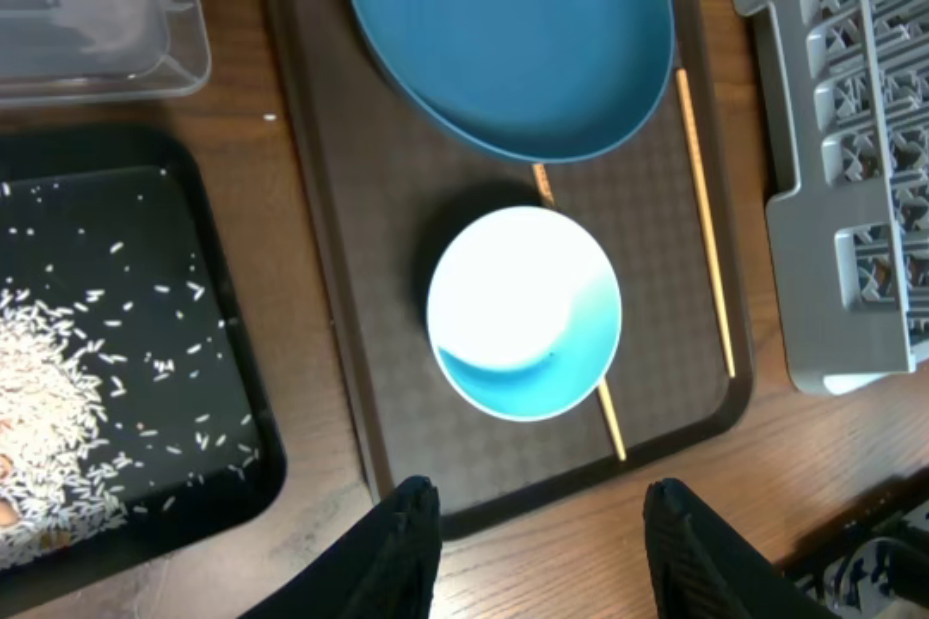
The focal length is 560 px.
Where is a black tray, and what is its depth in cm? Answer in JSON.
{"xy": [95, 165], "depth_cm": 26.0}
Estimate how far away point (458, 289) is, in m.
0.336
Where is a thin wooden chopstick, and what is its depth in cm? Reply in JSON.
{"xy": [546, 188], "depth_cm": 37.4}
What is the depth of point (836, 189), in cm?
41.2
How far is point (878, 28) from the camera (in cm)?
51.9
